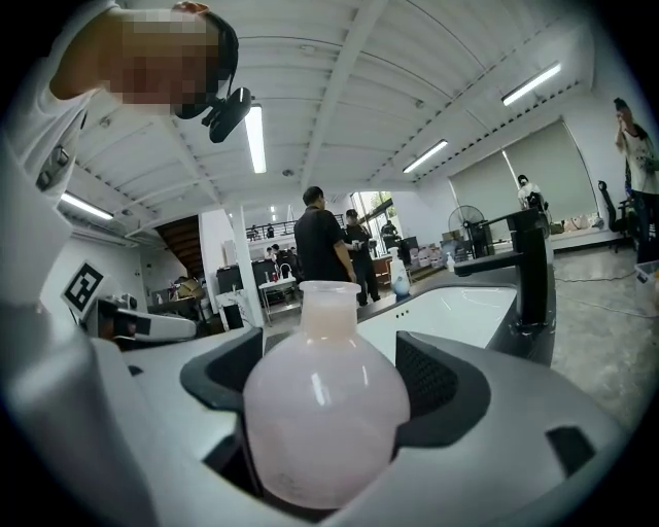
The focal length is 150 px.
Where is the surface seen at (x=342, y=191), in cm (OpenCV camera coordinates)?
(33.9, -165.3, 368.4)

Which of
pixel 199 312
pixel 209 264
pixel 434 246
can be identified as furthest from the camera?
pixel 434 246

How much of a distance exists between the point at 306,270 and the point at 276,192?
8.785 ft

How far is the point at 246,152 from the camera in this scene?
78.70 inches

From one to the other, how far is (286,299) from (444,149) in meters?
4.900

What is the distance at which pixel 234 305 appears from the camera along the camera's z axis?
2.422 meters

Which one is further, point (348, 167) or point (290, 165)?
point (348, 167)

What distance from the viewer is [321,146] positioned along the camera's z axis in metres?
2.310

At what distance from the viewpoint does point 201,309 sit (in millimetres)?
2552

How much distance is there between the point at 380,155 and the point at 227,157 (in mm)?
2890

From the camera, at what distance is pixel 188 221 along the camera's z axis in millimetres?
3041

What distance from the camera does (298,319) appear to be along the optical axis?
8.954ft

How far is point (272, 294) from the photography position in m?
3.278

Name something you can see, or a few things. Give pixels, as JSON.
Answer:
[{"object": "pink bottle", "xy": [323, 407]}]

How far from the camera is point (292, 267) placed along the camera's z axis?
11.175 ft

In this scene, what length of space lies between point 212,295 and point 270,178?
110.45 inches

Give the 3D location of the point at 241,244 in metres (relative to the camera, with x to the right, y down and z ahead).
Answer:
(-1.814, -0.285, 2.973)
